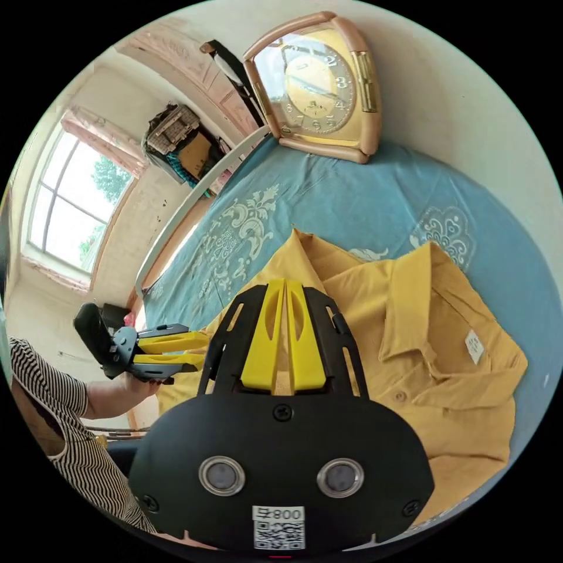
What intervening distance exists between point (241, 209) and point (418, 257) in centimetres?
41.7

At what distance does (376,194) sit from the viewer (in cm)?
23.5

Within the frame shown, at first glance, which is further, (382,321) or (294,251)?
(294,251)

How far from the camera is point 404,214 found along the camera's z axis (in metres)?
0.200

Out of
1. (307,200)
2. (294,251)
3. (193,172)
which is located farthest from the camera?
(193,172)

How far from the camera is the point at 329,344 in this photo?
0.238 feet

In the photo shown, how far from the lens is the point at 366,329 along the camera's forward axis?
17.7cm

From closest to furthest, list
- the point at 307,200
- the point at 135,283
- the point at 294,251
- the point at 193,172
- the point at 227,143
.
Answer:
the point at 294,251, the point at 307,200, the point at 135,283, the point at 227,143, the point at 193,172

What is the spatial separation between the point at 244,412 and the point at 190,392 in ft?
1.266

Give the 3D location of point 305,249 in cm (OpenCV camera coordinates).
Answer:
(3.6, -5.7, 25.6)

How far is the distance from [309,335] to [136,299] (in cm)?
389.0

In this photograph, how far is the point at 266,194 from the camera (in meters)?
0.379

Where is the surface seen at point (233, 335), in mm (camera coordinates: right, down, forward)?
(-24, 25, 76)

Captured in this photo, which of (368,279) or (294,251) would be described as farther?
(294,251)

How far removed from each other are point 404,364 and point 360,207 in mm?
247

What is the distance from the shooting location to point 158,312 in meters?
0.478

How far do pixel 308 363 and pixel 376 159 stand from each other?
0.387m

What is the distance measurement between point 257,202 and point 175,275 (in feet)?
1.206

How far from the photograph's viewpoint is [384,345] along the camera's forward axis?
0.162 metres

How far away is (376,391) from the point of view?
0.154 m

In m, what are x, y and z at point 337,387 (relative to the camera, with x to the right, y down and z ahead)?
(0.022, 0.041, 0.056)

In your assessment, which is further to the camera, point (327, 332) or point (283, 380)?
point (283, 380)

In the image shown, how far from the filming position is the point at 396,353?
0.488 ft
